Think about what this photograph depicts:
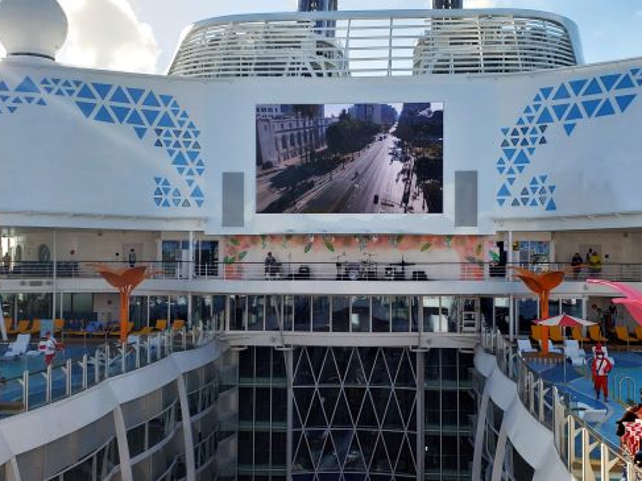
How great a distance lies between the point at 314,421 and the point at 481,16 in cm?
1625

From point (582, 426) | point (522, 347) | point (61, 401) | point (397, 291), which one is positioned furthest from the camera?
point (397, 291)

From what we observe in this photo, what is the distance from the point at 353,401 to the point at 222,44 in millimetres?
14440

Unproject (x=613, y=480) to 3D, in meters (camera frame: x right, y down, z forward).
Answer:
(2.87, 2.35, 7.68)

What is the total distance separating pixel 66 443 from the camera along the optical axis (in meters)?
14.8

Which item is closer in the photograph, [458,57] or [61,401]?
[61,401]

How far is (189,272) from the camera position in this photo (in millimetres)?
29167

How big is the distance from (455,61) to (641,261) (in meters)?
10.0

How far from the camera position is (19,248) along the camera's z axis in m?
30.5

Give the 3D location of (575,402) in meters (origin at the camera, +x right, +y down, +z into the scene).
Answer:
(4.27, 2.72, 13.17)

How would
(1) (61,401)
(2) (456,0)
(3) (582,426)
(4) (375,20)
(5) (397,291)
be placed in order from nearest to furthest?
1. (3) (582,426)
2. (1) (61,401)
3. (5) (397,291)
4. (4) (375,20)
5. (2) (456,0)

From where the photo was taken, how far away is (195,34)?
32086mm

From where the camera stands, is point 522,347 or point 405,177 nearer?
point 522,347

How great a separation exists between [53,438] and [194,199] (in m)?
15.6

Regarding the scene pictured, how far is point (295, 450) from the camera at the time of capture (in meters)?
27.8

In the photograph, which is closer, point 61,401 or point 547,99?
point 61,401

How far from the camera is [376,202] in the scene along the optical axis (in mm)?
28160

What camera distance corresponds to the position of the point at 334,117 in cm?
2793

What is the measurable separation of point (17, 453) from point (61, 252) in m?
19.2

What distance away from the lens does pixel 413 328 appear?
26.6m

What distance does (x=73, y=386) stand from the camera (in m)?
14.7

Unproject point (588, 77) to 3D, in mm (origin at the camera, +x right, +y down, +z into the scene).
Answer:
(8832, -5395, 25883)

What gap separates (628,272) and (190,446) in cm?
1646
